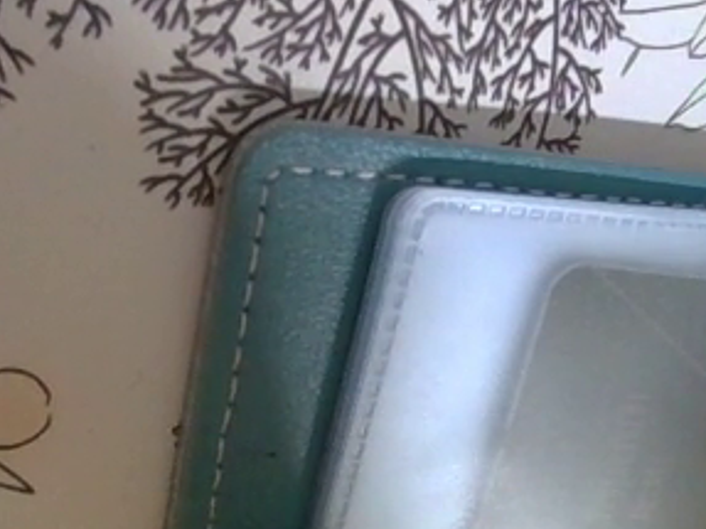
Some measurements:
| pixel column 261, row 451 depth estimate | 8 centimetres |
| 3D dist pixel column 261, row 451 to pixel column 483, row 119 | 4 centimetres |
| pixel column 50, row 8 z distance from camera | 7 centimetres |
| real distance pixel column 483, row 318 to pixel column 121, row 28 | 4 centimetres |
| pixel column 121, row 28 vs pixel column 520, row 330 farther | pixel column 520, row 330 |
| camera-to-pixel column 483, row 318 distance | 9 centimetres |
